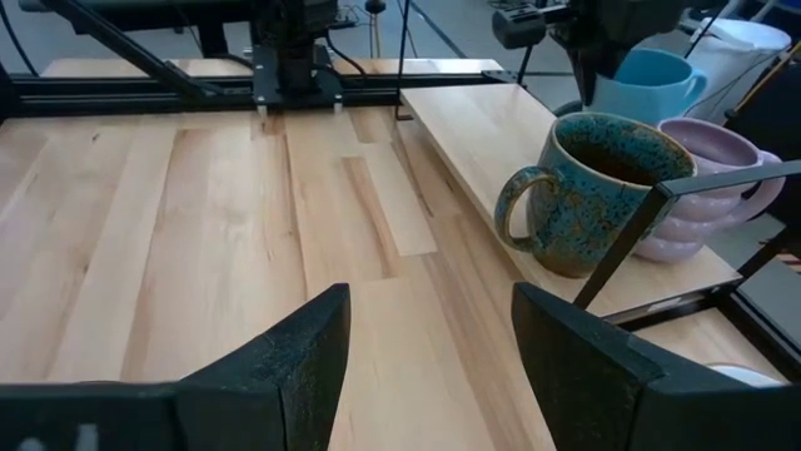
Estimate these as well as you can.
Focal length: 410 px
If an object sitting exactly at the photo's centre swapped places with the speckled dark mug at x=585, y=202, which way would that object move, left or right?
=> Right.
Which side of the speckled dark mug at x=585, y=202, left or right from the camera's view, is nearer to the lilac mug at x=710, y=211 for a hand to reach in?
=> Right.
